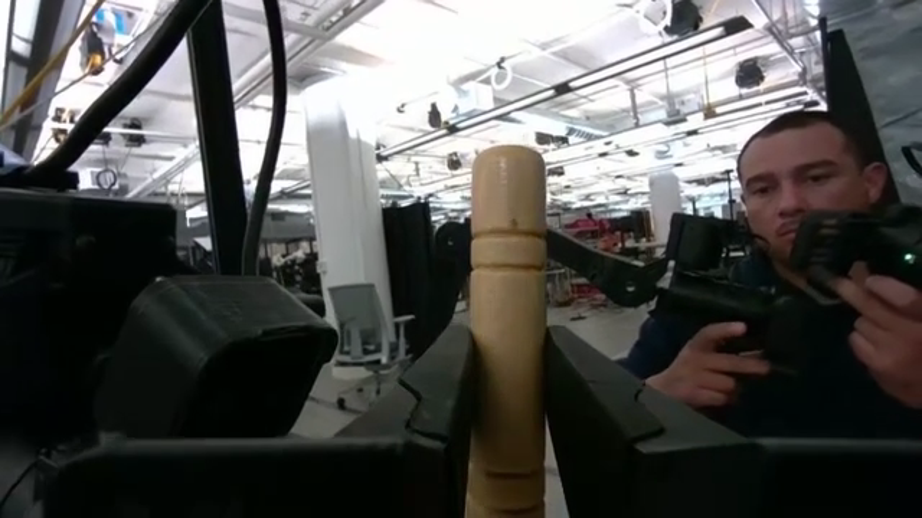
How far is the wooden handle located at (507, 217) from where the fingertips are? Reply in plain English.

approx 0.031 m

